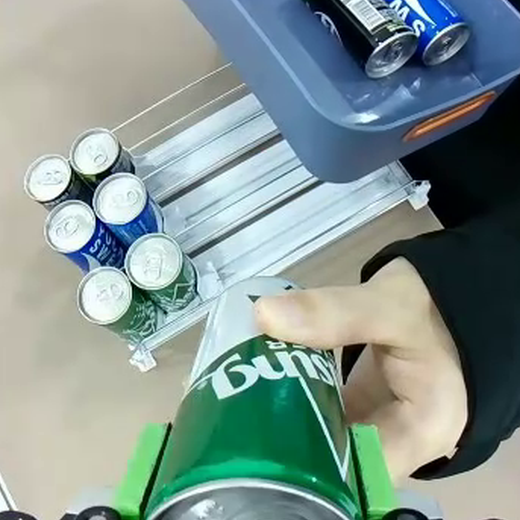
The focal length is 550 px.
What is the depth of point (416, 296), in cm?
23.4
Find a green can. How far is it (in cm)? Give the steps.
Position in the image: (108, 300)
Endpoints: (100, 323), (135, 288)
Apparent size = √((135 - 100)² + (323 - 288)²) = 49 px
Physical size ≈ 4.4 cm
Depth = focal length × physical size / apparent size = 550 × 4.4 / 49 = 49.4 cm
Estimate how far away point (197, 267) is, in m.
0.601
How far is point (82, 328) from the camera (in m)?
0.615
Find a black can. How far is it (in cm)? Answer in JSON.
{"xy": [372, 31], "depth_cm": 36.1}
